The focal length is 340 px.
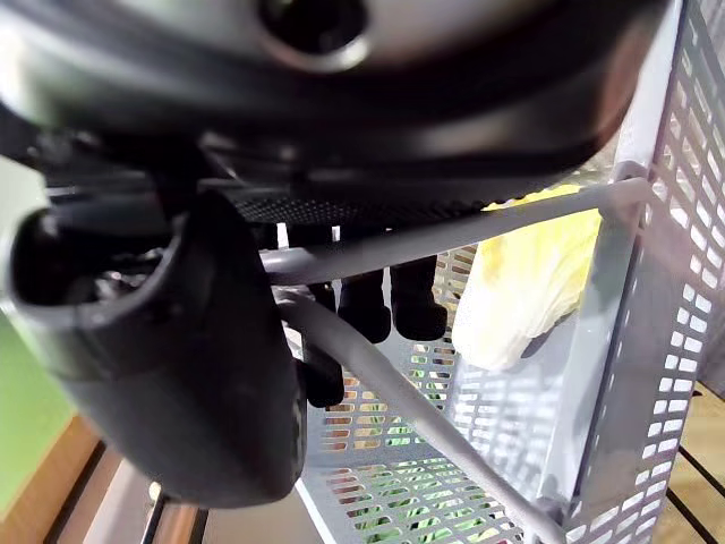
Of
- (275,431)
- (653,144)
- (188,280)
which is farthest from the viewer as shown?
(653,144)

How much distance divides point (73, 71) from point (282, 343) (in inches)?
1.96

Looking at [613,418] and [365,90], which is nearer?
[365,90]

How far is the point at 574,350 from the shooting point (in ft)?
0.433

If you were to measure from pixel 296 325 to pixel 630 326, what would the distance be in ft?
0.404

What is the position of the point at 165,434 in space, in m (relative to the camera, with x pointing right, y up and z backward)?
(-0.033, -0.026, -0.055)

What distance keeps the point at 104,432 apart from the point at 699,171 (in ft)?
0.696

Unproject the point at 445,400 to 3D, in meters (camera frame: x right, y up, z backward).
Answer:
(0.073, -0.117, -0.323)

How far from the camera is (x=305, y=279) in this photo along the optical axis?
8.2 cm

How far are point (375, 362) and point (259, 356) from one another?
3.1 centimetres

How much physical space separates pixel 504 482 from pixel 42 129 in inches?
5.69

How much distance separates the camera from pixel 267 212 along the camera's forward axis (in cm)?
6.7

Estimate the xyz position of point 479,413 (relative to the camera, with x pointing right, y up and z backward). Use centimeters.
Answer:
(9.8, -12.0, -30.1)

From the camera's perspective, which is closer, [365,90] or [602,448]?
[365,90]

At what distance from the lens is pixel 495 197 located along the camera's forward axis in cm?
6.9

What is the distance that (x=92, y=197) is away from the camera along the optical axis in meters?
0.048

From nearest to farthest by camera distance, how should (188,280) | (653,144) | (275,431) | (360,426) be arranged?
1. (188,280)
2. (275,431)
3. (653,144)
4. (360,426)

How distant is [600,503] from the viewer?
14.2cm

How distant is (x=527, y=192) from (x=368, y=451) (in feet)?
0.922

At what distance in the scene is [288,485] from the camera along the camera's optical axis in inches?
3.01

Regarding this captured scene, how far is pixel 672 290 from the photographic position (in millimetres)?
145

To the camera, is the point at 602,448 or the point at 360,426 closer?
the point at 602,448

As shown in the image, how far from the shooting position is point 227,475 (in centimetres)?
6.2
